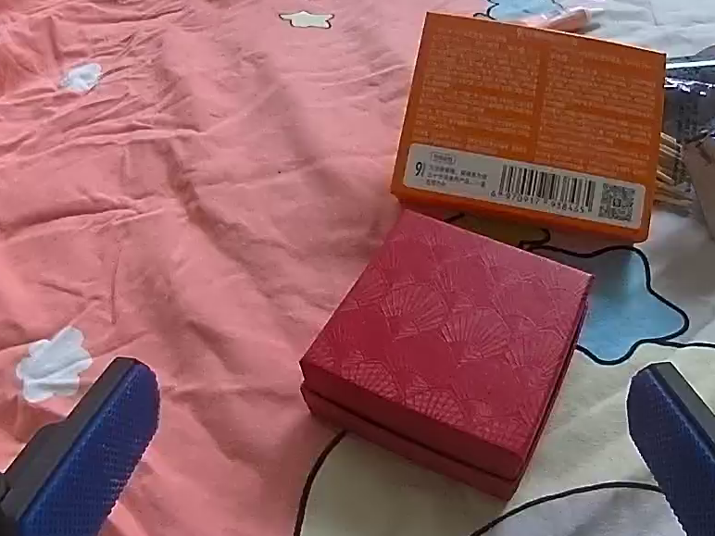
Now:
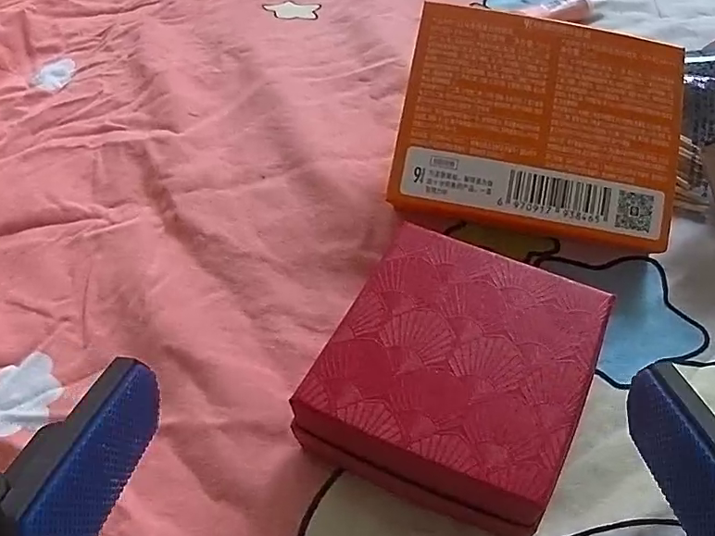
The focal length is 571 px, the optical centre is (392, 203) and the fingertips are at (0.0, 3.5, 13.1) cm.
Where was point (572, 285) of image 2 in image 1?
[555, 266]
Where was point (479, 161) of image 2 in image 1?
[474, 157]
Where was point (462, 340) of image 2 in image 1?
[453, 311]
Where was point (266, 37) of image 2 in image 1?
[281, 44]
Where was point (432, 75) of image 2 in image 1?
[432, 79]
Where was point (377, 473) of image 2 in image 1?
[377, 431]
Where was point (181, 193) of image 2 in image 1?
[203, 186]
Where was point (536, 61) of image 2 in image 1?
[527, 66]
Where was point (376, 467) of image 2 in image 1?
[376, 425]
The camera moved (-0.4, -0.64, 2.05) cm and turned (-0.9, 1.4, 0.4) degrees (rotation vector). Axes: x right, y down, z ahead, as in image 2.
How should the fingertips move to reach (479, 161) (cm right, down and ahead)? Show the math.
Same point in image 1: (474, 157)
Lens distortion: small
Corrected for the turn = (474, 157) rotated by (0.9, -1.4, -0.4) degrees = (460, 148)
Shift in x = 460 - 479 = -19 px
Pixels from centre = 460 - 392 = 68 px
Depth = (focal length * move right - pixels from centre * move ahead) / shift = (571 * (-0.4) - 68 * 2.05) / (-19) = (-228.4 - 139.4) / (-19) = -367.8 / (-19) = 19.4 cm
Right of the camera = (x - centre x) * depth / focal length = (479 - 392) * 19.4 / 571 = 3.0 cm
Down from the camera = (y - centre y) * depth / focal length = (161 - 203) * 19.4 / 571 = -1.4 cm
Offset = (right, down, depth) - fingertips = (3.0, -1.4, 19.4) - (0.0, 3.5, 13.1) = (3.0, -4.9, 6.3) cm
Would the fingertips close on that exact spot? no
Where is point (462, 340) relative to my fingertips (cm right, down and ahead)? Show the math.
Same point in image 1: (453, 311)
Lens distortion: small
Corrected for the turn = (453, 311) rotated by (0.9, -1.4, -0.4) degrees = (439, 301)
Shift in y = 301 - 340 = -39 px
Pixels from centre = 301 - 203 = 98 px
Depth = (focal length * move down - pixels from centre * move ahead) / shift = (571 * (-0.64) - 98 * 2.05) / (-39) = (-365.44 - 200.9) / (-39) = -566.34 / (-39) = 14.5 cm
Right of the camera = (x - centre x) * depth / focal length = (462 - 392) * 14.5 / 571 = 1.8 cm
Down from the camera = (y - centre y) * depth / focal length = (340 - 203) * 14.5 / 571 = 3.5 cm
Offset = (right, down, depth) - fingertips = (1.8, 3.5, 14.5) - (0.0, 3.5, 13.1) = (1.8, 0.0, 1.4) cm
Would the fingertips close on that exact spot? maybe
